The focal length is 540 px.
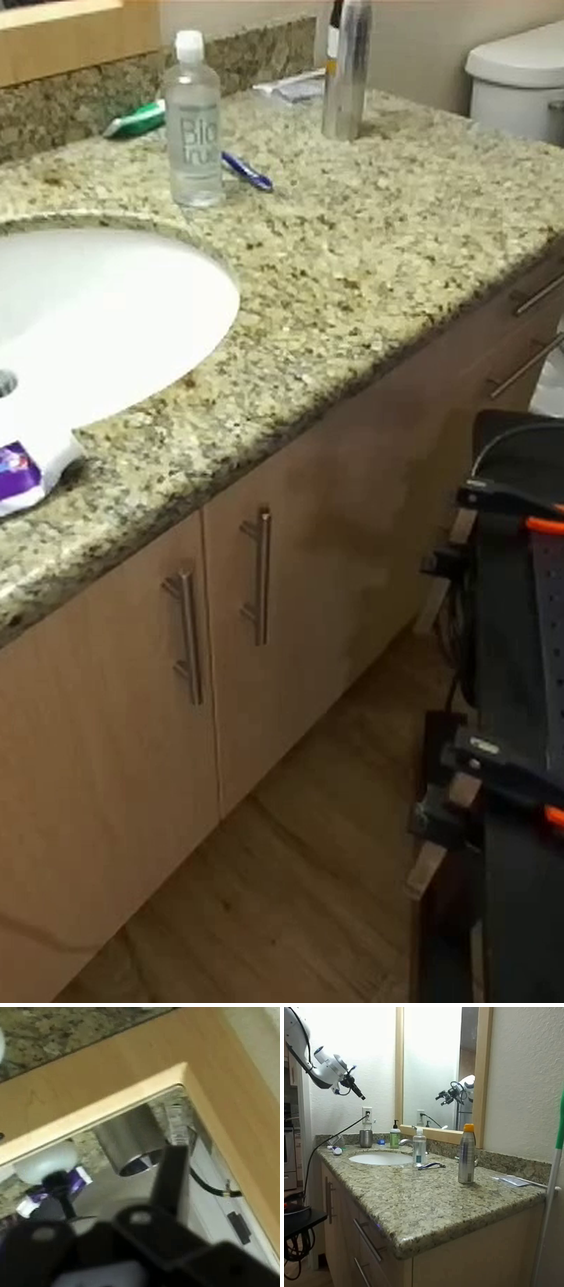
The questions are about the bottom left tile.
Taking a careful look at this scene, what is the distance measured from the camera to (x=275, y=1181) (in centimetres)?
44.3

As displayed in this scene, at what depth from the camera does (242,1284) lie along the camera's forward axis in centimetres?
8.8

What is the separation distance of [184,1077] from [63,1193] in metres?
0.209

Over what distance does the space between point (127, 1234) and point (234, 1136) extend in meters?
0.357

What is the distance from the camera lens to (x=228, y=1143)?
0.461 meters

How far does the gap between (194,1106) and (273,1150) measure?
0.087m

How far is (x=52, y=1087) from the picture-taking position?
49.4cm

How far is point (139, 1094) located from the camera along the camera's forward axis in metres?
0.498

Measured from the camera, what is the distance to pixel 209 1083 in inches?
18.81

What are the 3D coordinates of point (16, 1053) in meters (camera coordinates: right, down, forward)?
(-0.109, -0.085, 0.512)

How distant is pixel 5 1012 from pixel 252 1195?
0.285 meters

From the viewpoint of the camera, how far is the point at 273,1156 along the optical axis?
1.477 feet

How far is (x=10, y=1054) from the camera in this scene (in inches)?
20.20

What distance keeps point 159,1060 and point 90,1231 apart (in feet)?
1.250

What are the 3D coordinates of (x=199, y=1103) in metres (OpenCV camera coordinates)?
(0.053, -0.039, 0.486)

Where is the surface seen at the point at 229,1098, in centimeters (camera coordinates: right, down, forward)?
(7.9, -4.2, 47.0)

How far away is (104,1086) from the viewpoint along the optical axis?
0.489m

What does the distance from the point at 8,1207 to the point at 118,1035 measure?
486mm
